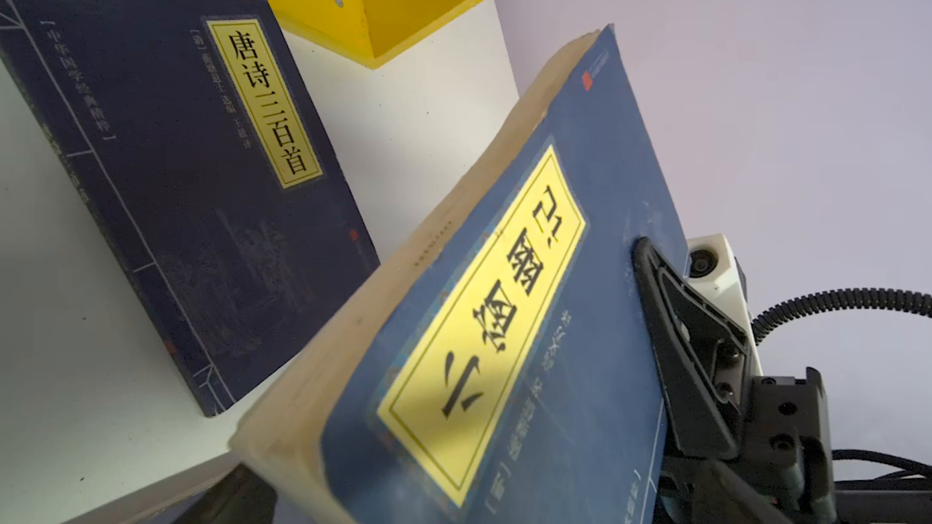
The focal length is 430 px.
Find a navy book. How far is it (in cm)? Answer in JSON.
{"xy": [163, 90], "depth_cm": 21.6}
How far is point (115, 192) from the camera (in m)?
0.19
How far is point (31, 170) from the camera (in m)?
0.17
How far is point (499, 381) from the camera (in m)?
0.10
